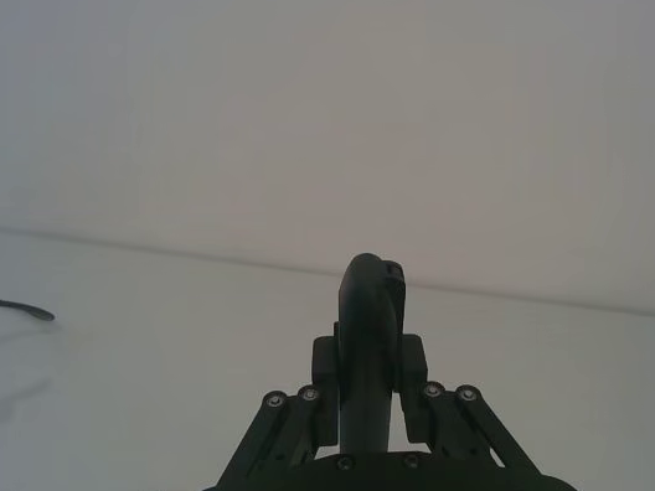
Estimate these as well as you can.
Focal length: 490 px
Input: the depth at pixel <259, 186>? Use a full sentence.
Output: The depth at pixel <259, 186> is 0.591 meters.
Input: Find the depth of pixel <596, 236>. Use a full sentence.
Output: The photo places pixel <596, 236> at a depth of 0.506 meters.
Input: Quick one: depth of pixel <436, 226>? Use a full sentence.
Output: In camera coordinates, pixel <436, 226> has a depth of 0.551 meters.
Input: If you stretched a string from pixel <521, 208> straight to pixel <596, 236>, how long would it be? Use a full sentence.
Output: From pixel <521, 208> to pixel <596, 236> it is 0.084 meters.
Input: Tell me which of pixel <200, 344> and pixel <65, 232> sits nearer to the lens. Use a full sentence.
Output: Looking at pixel <200, 344> and pixel <65, 232>, what sits nearer the lens is pixel <200, 344>.
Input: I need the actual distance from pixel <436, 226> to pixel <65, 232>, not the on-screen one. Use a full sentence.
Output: The straight-line distance between pixel <436, 226> and pixel <65, 232> is 0.522 meters.
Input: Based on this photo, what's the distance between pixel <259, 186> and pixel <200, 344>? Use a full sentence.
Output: The distance separating pixel <259, 186> and pixel <200, 344> is roughly 0.219 meters.
